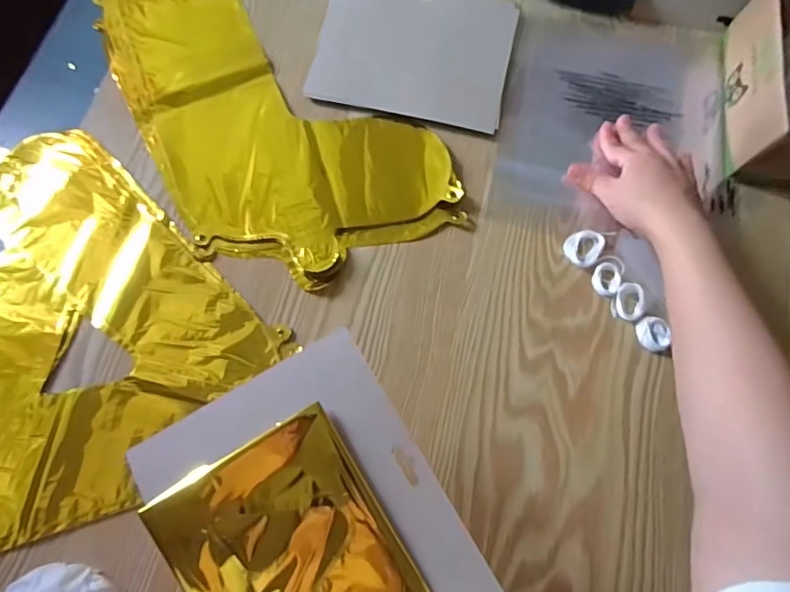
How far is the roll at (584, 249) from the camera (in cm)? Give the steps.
Edge pixels: (562, 248), (605, 248)
True span: about 3.9 cm
Span in pixels = 605 - 562 = 43 px
Focal length: about 500 px
Distance = focal length * true span / span in pixels = 500 * 3.9 / 43 = 45.3 cm
